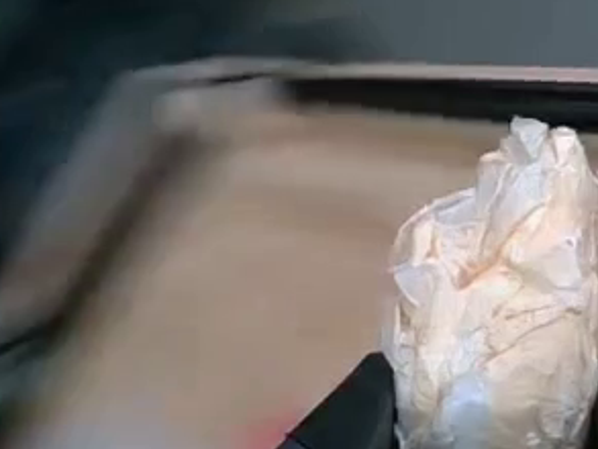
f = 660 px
What's the camera's distance to the surface at x=307, y=152?
Roughly 19.7 inches
Out of the surface at x=43, y=364 and the surface at x=356, y=103, which is closer in?
The surface at x=356, y=103
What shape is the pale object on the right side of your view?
It is an irregular, upright lump that narrows toward its top.
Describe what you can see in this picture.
A pale, crinkly, papery-looking object is close to the camera on the right beside a black gripper part, with a blurred tan tray-like surface and a dark background behind it.
Determine whether the whitish garlic bulb at x=499, y=339 or the surface at x=80, y=184 is closer to the camera.
The whitish garlic bulb at x=499, y=339
Kindly provide the distance between the surface at x=43, y=364 and the whitish garlic bulb at x=499, y=339.
Roughly 22.5 inches
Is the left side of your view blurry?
Yes, the left side of the view is blurry.
